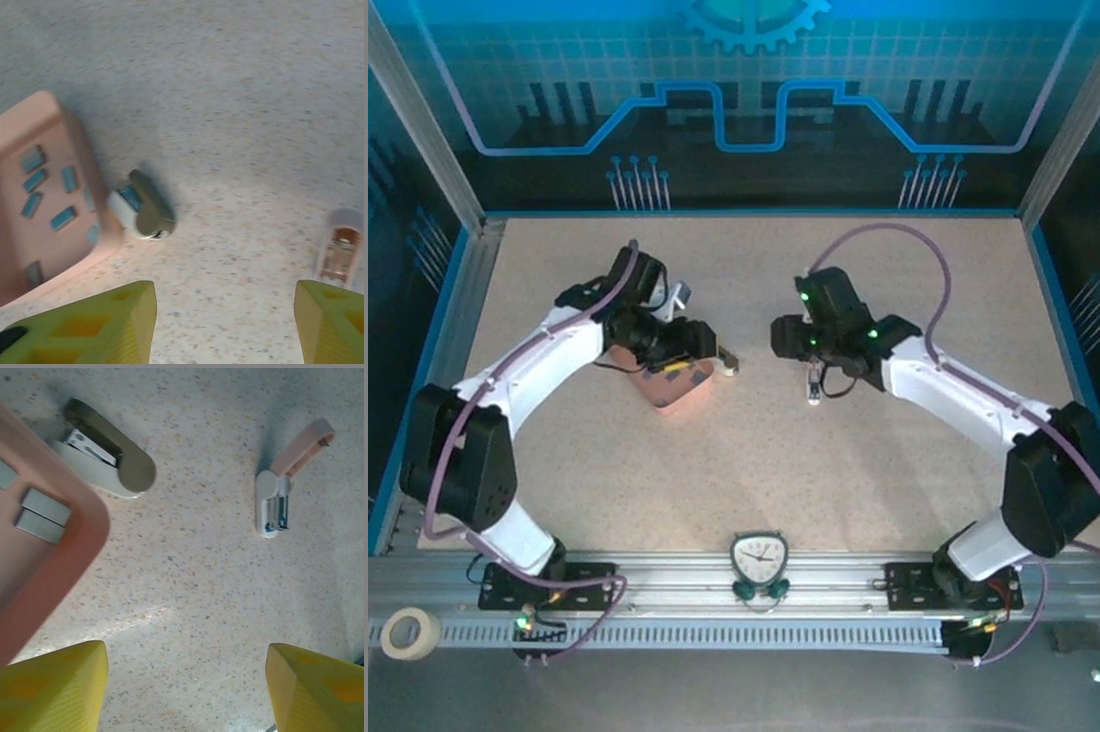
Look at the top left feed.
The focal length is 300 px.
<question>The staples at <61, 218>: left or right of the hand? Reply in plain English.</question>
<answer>Left!</answer>
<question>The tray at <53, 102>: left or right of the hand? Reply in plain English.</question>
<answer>Left!</answer>
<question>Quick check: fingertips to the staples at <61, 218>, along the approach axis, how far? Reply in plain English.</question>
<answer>That'd be 17.8 cm.</answer>
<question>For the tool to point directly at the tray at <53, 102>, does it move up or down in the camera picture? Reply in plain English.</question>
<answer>That's a move up.</answer>
